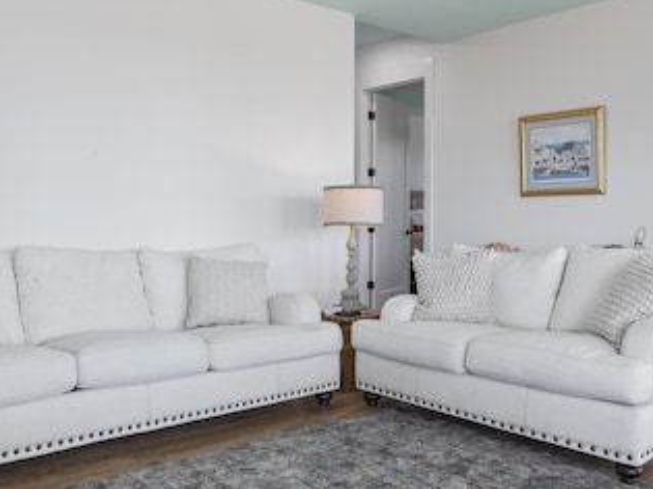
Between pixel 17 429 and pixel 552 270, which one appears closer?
pixel 17 429

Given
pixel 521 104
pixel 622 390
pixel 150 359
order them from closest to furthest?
pixel 622 390 < pixel 150 359 < pixel 521 104

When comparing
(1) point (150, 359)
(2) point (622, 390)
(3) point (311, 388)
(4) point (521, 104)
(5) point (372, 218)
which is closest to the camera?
(2) point (622, 390)

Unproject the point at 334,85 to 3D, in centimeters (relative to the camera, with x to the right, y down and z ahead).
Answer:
(7, -125, 504)

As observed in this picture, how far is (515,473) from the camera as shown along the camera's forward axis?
2.67 meters

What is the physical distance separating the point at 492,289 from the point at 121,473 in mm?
2063

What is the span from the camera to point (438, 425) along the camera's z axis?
331 cm

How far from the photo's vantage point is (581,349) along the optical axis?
9.11 feet

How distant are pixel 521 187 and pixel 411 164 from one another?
215 cm

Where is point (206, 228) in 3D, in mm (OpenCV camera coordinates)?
(-792, -112, 4406)

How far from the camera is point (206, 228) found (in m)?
4.41

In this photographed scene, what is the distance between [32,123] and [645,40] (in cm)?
407

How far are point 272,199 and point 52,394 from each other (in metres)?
2.25

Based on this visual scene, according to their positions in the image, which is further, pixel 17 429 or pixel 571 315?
pixel 571 315

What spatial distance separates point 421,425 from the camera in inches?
131

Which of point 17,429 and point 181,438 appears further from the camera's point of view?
point 181,438

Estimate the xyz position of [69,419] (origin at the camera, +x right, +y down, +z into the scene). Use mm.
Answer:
(-1071, 728, 2858)

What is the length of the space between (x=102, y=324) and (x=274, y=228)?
160 cm

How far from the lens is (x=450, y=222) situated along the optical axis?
5.86 m

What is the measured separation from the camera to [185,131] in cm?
429

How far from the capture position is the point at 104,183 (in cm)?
396

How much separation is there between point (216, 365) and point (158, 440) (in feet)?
1.42

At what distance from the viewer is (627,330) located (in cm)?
277
